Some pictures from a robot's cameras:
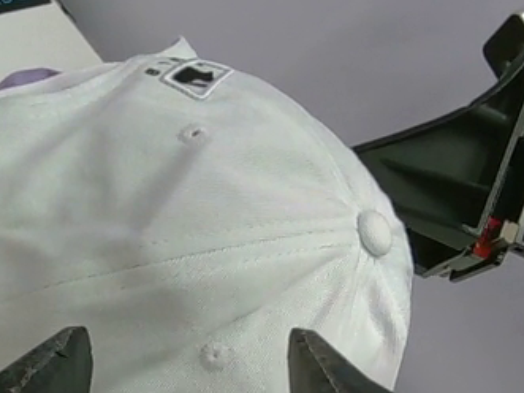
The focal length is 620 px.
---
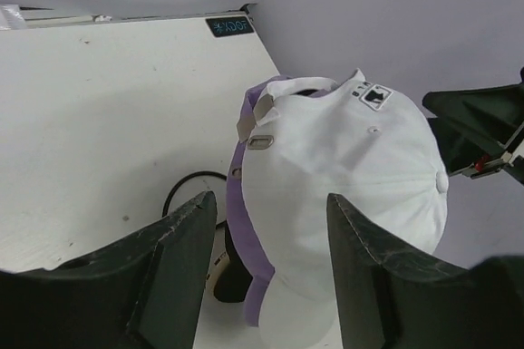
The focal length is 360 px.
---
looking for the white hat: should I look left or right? right
